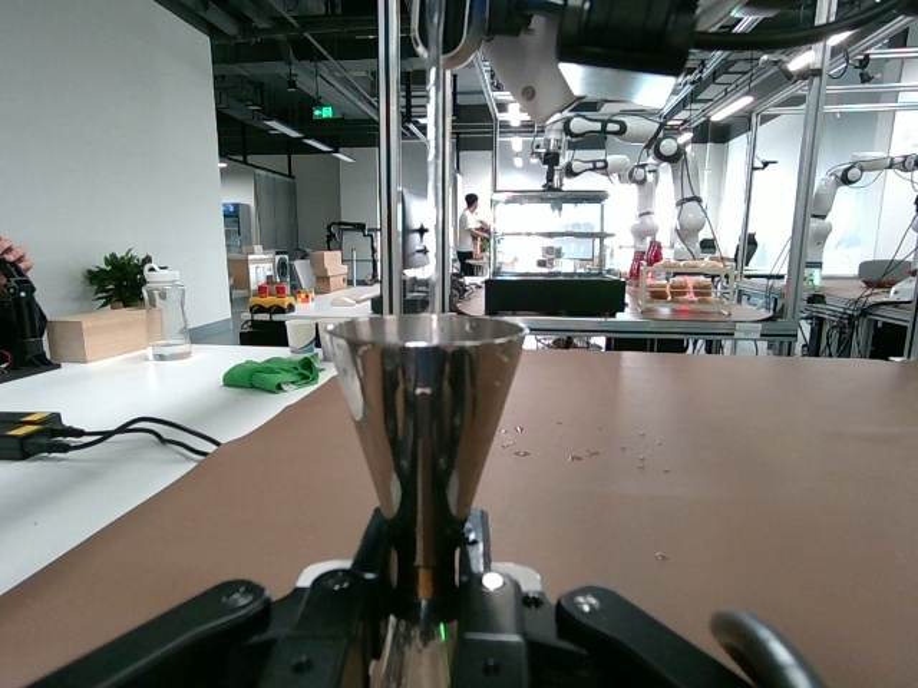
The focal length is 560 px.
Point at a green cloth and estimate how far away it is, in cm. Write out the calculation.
Location: (278, 373)
Endpoints: (222, 378), (318, 371)
Span in pixels = √((318 - 222)² + (378 - 371)²) = 96 px
Real span ≈ 17.0 cm
Depth = focal length · real span / span in pixels = 560 · 17.0 / 96 = 99.2 cm
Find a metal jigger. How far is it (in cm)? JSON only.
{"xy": [425, 379], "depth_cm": 11.4}
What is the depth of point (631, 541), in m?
0.465
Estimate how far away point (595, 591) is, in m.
0.116
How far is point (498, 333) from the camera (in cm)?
13.8
